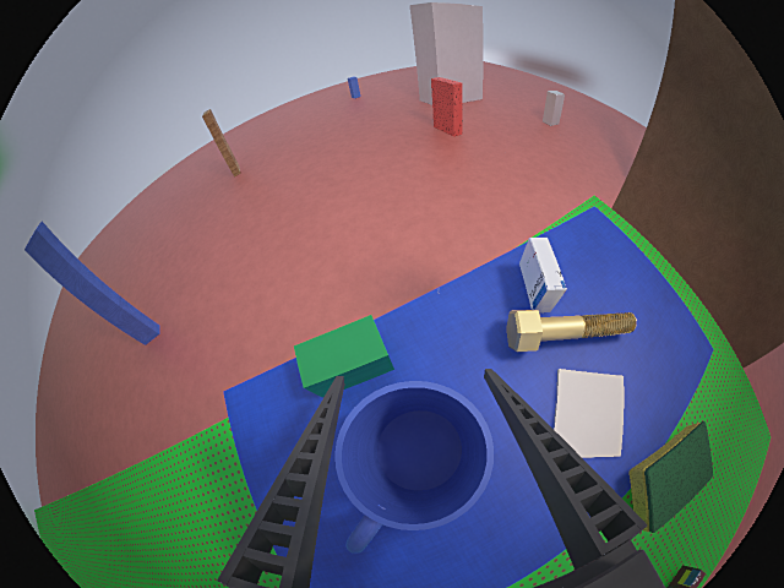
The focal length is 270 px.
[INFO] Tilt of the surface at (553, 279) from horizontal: 1 deg
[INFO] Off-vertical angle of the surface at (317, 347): 90 deg
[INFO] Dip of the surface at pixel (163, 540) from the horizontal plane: 0 deg
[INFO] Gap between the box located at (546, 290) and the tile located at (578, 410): 5.4 cm
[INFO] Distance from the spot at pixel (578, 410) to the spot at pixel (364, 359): 17.5 cm
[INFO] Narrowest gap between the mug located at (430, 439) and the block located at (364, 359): 3.4 cm
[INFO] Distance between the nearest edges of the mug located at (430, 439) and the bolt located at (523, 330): 6.9 cm
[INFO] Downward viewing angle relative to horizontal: 57 deg
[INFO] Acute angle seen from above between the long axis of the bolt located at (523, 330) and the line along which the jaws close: 5 deg
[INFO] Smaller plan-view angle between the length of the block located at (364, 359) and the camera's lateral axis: 22 deg
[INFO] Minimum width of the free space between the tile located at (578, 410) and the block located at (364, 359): 13.5 cm
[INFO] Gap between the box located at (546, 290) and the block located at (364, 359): 13.1 cm
